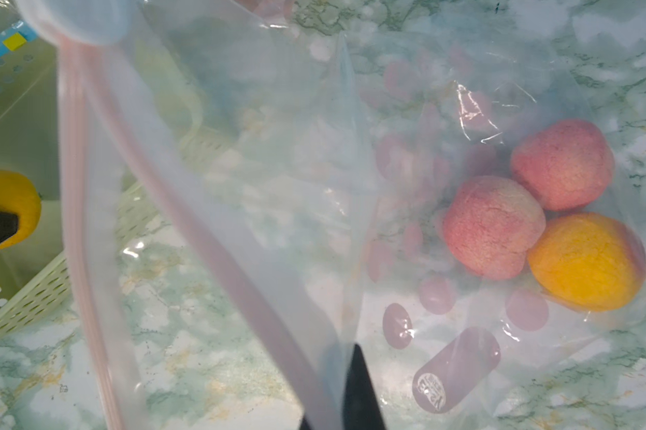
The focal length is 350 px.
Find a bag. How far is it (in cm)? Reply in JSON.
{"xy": [514, 249], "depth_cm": 23.9}
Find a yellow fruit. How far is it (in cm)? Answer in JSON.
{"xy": [587, 255], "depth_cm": 21.9}
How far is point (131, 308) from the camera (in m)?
0.328
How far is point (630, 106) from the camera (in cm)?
27.7
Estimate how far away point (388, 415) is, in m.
0.288
